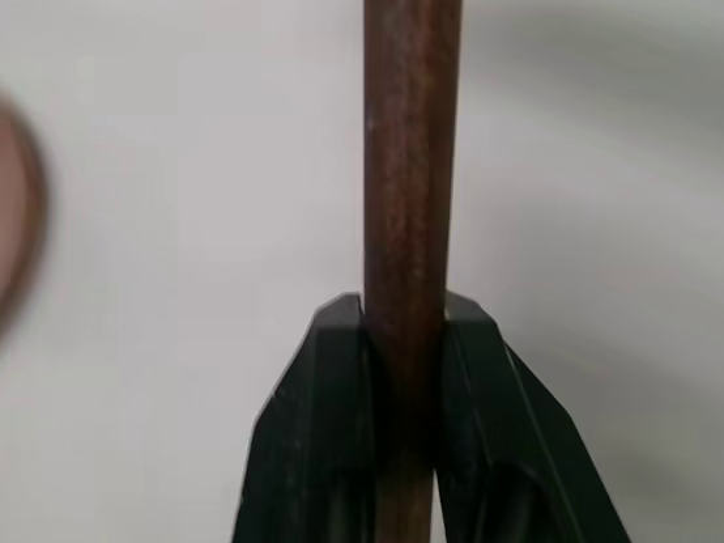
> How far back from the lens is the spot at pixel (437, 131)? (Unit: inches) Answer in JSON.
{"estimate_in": 2.7}
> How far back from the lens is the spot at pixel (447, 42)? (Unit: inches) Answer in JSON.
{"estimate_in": 2.6}
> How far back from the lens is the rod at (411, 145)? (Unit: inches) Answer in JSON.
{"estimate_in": 2.7}
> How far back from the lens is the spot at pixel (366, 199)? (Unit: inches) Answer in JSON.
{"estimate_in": 2.9}
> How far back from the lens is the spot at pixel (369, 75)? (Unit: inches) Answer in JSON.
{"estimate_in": 2.7}
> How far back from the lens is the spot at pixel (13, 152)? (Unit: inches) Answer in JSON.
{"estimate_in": 8.0}
